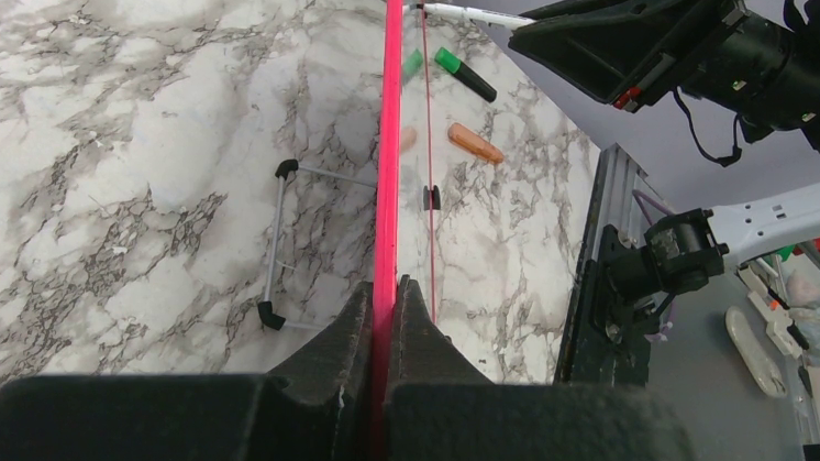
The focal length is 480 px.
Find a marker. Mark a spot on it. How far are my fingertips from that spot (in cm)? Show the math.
Where the fingertips would meet: at (386, 291), depth ≈ 14.9 cm
Marker: at (445, 59), depth ≈ 64.8 cm
Forward = object depth − fingertip depth = 64.8 − 14.9 = 49.9 cm
Right of the fingertips ≈ 5.6 cm
Down from the fingertips ≈ -25.2 cm
Distance = √(forward² + right² + down²) = √(49.9² + 5.6² + (-25.2)²) = 56.2 cm
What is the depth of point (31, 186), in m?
0.311
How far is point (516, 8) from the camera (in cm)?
76.4
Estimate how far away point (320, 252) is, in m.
0.413
